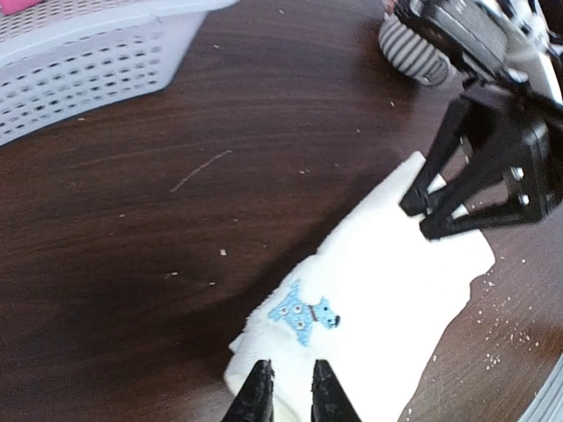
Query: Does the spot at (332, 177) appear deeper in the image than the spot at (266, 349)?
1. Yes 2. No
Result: 1
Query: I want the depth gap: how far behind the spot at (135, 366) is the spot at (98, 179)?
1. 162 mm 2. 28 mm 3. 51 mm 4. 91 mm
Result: 2
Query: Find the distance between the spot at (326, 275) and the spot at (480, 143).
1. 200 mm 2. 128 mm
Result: 2
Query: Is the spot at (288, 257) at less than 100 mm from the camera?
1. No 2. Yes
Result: 1
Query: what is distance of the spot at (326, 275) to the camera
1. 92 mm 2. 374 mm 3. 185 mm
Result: 3
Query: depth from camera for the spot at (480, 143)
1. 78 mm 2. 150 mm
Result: 2
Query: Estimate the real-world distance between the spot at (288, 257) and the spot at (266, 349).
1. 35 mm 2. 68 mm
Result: 2
